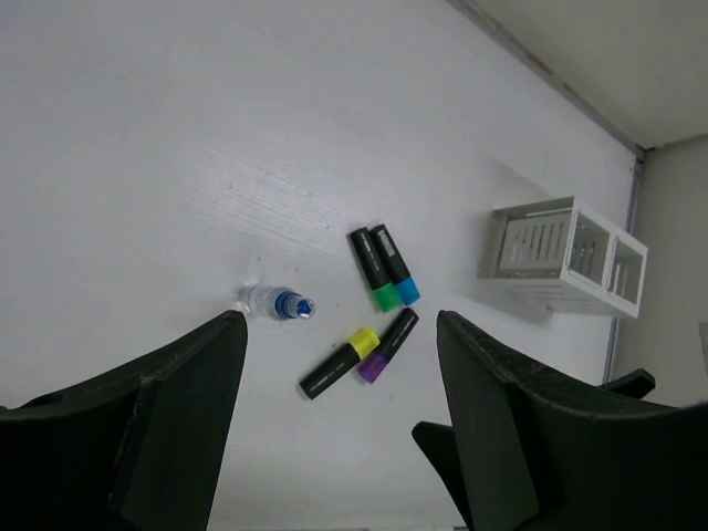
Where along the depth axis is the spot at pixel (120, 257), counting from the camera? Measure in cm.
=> 38.8 cm or so.
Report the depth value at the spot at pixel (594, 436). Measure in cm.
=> Looks like 5.1 cm.
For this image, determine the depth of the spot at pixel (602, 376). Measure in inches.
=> Somewhere near 30.9 in.
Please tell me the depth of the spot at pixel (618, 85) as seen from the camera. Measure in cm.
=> The spot at pixel (618, 85) sits about 72.7 cm away.
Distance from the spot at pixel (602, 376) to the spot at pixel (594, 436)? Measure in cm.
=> Roughly 86.1 cm in a straight line.
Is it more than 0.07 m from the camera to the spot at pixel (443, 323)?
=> yes
